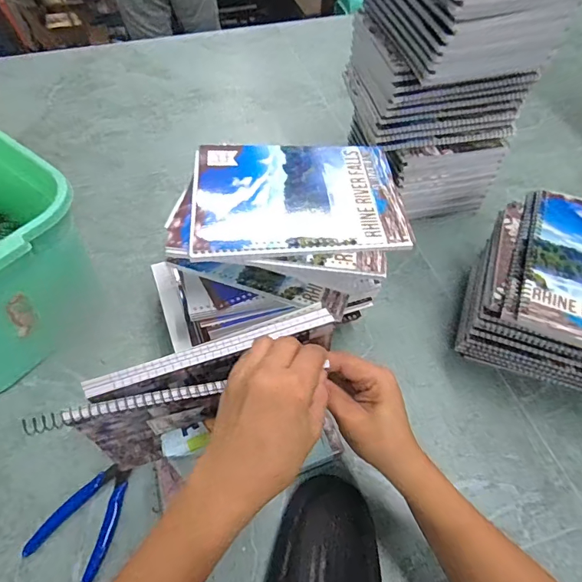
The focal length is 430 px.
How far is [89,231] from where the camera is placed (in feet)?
2.182

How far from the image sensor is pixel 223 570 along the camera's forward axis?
0.406 metres

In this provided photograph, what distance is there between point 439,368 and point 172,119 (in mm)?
675

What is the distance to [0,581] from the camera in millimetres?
399

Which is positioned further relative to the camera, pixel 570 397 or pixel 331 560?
pixel 570 397

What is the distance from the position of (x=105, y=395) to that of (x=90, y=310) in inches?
9.78

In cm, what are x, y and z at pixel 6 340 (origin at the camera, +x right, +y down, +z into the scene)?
(-31.0, 5.4, 46.5)

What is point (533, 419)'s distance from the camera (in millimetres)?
496

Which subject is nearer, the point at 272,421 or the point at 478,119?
the point at 272,421

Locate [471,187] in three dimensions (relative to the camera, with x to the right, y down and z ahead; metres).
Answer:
(0.265, -0.152, 0.645)

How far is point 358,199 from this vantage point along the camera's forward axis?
425 mm

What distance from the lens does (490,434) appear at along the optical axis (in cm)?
48.5

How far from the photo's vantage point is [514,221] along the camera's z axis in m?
0.515

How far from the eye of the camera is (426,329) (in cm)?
56.4

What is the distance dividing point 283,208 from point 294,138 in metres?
0.414

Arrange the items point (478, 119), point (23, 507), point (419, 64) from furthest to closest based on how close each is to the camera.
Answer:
1. point (478, 119)
2. point (419, 64)
3. point (23, 507)

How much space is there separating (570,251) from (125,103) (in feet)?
2.700

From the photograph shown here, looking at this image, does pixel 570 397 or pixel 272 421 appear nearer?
pixel 272 421

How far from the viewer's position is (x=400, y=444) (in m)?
0.338

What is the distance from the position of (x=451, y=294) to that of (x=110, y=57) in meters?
0.911

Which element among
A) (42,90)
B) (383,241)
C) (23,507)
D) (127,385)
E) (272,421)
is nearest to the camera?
(272,421)

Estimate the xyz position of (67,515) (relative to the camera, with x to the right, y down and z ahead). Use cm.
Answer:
(-22.8, 22.9, 43.5)

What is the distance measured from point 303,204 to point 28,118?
69.7cm
